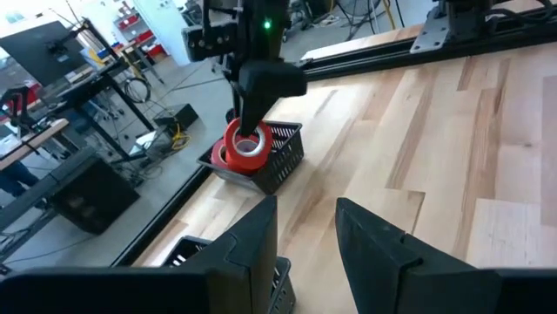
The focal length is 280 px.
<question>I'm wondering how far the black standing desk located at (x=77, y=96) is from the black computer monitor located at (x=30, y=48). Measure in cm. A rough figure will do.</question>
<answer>57cm.</answer>
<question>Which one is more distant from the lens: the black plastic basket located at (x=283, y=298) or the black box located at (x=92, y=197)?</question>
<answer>The black box.</answer>
